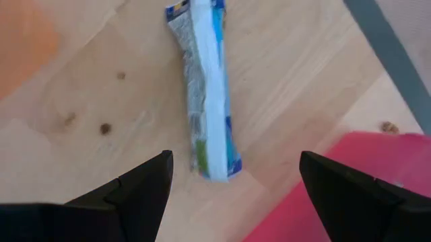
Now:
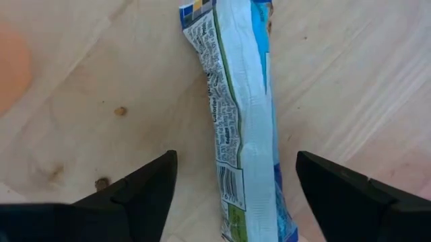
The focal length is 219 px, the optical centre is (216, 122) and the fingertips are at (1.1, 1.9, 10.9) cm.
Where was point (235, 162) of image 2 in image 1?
[200, 109]
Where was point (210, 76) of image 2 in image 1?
[186, 52]
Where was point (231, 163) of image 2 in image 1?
[198, 110]
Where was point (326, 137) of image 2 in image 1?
[262, 100]
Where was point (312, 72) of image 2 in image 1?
[253, 55]
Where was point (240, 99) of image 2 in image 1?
[204, 68]
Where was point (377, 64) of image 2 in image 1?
[295, 52]
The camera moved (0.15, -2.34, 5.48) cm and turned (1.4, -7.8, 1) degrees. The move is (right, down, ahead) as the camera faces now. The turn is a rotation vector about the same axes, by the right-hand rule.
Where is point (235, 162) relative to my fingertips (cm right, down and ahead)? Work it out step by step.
Match in image 1: (200, 109)
Lens distortion: small
Corrected for the turn = (200, 109) rotated by (-1.4, 7.8, -1) degrees = (230, 114)
Disparity in y = 114 - 162 = -48 px
Pixels from centre = 114 - 122 = -8 px
Depth = (focal length * move down - pixels from centre * move ahead) / disparity = (219 * (-2.34) - (-8) * 5.48) / (-48) = (-512.46 - (-43.84)) / (-48) = -468.62 / (-48) = 9.8 cm
Right of the camera = (x - centre x) * depth / focal length = (235 - 216) * 9.8 / 219 = 0.9 cm
Down from the camera = (y - centre y) * depth / focal length = (162 - 122) * 9.8 / 219 = 1.8 cm
From the fingertips = (right, down, depth) - fingertips = (0.9, 1.8, 9.8) - (1.1, 1.9, 10.9) = (-0.2, -0.1, -1.1) cm
Would the fingertips close on that exact spot? yes
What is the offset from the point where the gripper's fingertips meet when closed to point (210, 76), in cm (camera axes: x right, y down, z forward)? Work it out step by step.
Match in image 1: (186, 52)
Lens distortion: small
Corrected for the turn = (186, 52) rotated by (-1.4, 7.8, -1) degrees = (215, 59)
Disparity in y = 59 - 76 = -17 px
Pixels from centre = 59 - 122 = -63 px
Depth = (focal length * move down - pixels from centre * move ahead) / disparity = (219 * (-2.34) - (-63) * 5.48) / (-17) = (-512.46 - (-345.24)) / (-17) = -167.22 / (-17) = 9.8 cm
Right of the camera = (x - centre x) * depth / focal length = (210 - 216) * 9.8 / 219 = -0.3 cm
Down from the camera = (y - centre y) * depth / focal length = (76 - 122) * 9.8 / 219 = -2.1 cm
From the fingertips = (right, down, depth) - fingertips = (-0.3, -2.1, 9.8) - (1.1, 1.9, 10.9) = (-1.4, -4.0, -1.1) cm
Would the fingertips close on that exact spot? no
